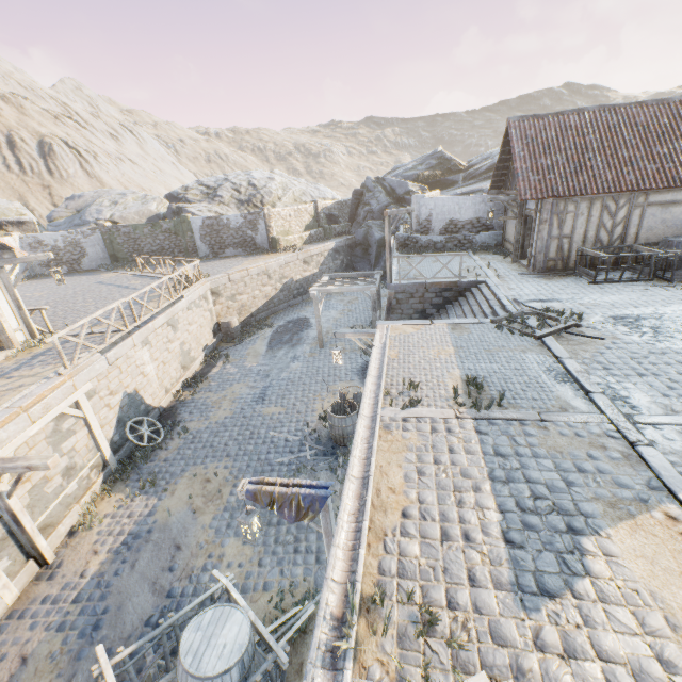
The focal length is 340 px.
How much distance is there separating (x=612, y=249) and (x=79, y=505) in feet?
64.8

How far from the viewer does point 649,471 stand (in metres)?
4.78

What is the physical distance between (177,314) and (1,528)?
9.48m

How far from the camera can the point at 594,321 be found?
9.47m

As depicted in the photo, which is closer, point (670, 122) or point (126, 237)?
point (670, 122)

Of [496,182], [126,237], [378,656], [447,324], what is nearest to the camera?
[378,656]

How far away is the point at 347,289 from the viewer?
1571cm

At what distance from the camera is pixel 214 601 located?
5586mm

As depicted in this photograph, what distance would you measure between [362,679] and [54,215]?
38.0 meters

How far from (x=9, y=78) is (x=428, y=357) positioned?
93035 millimetres

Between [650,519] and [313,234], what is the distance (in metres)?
27.7

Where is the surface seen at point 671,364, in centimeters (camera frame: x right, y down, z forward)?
(694, 50, 715)

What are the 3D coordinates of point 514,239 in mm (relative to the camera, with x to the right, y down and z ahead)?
(8077, -4747, 15906)

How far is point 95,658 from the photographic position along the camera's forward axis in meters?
6.15

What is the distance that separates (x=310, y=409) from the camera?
12516 mm

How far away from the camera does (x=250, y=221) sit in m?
25.4

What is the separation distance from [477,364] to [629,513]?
4041 millimetres

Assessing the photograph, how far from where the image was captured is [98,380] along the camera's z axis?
10211 millimetres

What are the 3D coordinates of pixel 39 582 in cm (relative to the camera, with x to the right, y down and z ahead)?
(-664, 532, 752)

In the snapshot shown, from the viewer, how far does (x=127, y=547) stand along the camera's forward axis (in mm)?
8102

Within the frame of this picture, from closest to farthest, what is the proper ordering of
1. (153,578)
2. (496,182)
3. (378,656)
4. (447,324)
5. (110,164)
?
(378,656) → (153,578) → (447,324) → (496,182) → (110,164)

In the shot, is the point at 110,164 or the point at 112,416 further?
the point at 110,164

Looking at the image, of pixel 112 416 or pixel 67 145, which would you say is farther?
pixel 67 145
